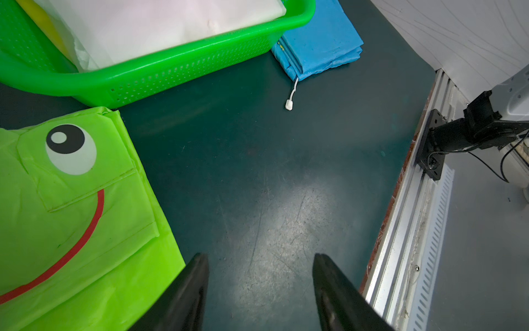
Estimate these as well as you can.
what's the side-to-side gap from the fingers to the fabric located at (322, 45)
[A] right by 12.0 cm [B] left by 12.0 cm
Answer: [A] right by 12.0 cm
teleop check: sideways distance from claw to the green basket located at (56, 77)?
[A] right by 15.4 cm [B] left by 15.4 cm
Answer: [B] left by 15.4 cm
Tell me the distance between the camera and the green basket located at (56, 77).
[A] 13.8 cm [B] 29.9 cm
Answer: [A] 13.8 cm
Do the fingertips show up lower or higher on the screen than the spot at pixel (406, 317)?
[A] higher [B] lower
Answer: [A] higher
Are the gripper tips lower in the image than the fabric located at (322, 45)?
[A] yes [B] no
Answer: [A] yes
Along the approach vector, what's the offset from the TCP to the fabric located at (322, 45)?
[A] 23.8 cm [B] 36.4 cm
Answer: [B] 36.4 cm
